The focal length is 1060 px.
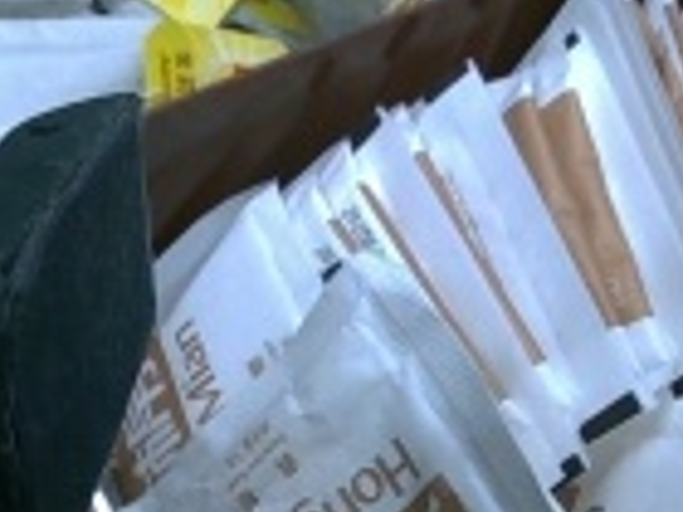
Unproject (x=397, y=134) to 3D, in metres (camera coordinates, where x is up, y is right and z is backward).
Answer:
(0.020, 0.010, -0.175)

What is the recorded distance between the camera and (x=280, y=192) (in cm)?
17.2

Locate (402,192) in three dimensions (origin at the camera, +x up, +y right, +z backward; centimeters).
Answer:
(1.0, 1.0, -16.8)

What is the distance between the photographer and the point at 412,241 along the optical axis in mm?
163

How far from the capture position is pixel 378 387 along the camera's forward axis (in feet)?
0.494

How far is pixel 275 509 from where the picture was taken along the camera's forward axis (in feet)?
0.488

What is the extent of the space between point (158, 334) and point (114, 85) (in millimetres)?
43

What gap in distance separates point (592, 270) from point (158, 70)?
0.265 ft

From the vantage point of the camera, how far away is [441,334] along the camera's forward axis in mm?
153

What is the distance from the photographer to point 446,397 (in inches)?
5.85

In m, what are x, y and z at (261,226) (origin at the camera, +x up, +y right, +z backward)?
(0.005, -0.012, -0.169)

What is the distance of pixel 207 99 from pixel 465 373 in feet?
0.194

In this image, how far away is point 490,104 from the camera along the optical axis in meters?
0.173

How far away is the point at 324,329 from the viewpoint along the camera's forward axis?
0.157 m

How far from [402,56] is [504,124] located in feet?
0.073

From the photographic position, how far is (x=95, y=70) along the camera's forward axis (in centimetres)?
18.0
